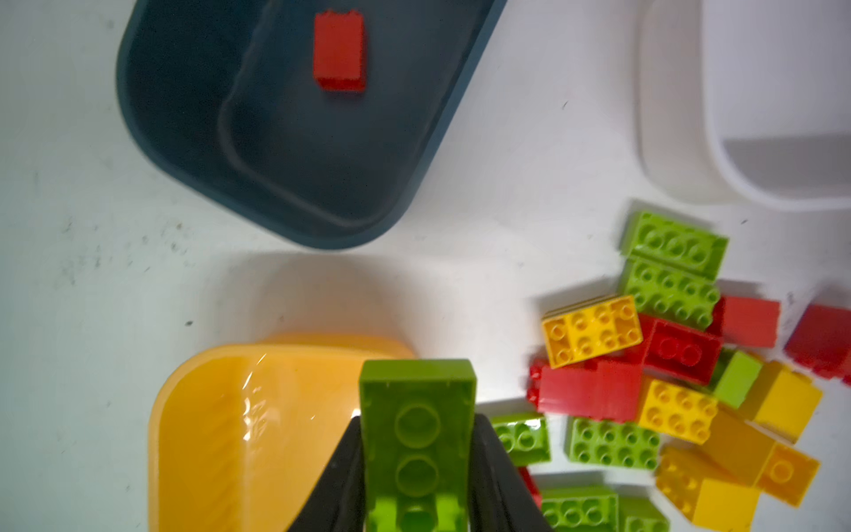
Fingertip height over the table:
5.1 in
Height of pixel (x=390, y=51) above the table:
0.0 in
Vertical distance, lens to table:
8.7 in
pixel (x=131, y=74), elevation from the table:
2.5 in
